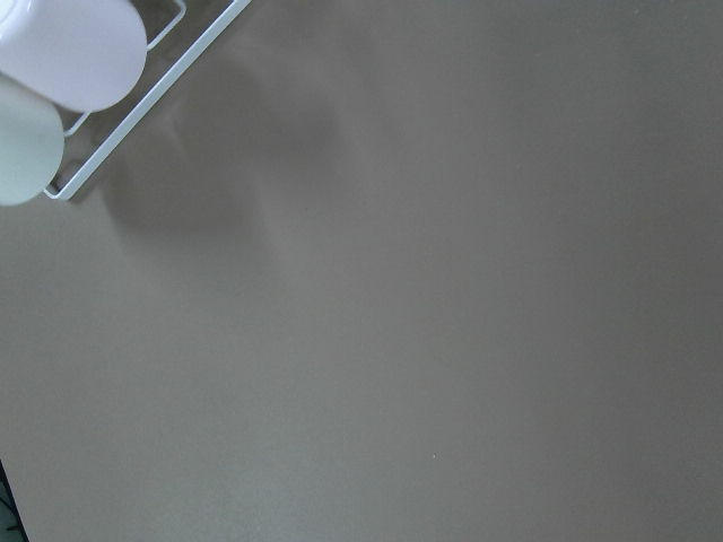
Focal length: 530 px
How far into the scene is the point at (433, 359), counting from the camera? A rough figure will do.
39 centimetres.
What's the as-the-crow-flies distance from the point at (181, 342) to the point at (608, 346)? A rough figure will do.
32 centimetres.
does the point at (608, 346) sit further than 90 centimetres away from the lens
No.
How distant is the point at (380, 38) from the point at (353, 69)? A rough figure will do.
3 centimetres.
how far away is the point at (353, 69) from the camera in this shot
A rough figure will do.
38 centimetres.
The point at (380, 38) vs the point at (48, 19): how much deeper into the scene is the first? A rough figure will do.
13 centimetres.
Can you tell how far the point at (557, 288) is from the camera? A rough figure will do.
38 centimetres.
